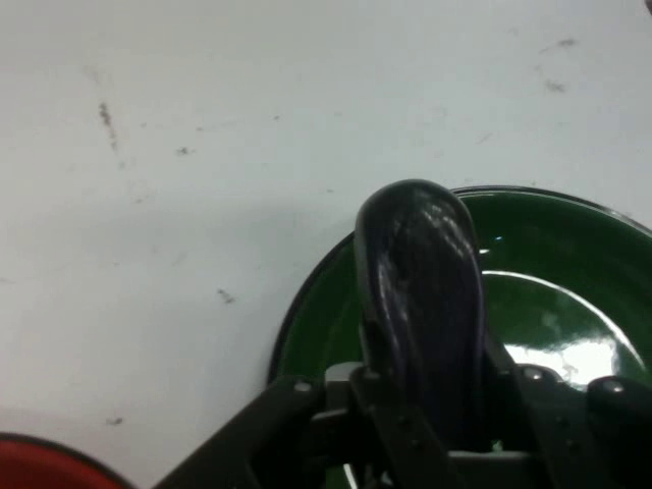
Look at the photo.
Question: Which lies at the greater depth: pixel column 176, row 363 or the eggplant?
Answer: pixel column 176, row 363

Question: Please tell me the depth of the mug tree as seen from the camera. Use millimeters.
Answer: Not in frame.

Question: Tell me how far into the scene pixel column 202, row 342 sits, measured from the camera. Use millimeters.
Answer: 302

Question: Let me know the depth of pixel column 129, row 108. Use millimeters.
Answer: 366

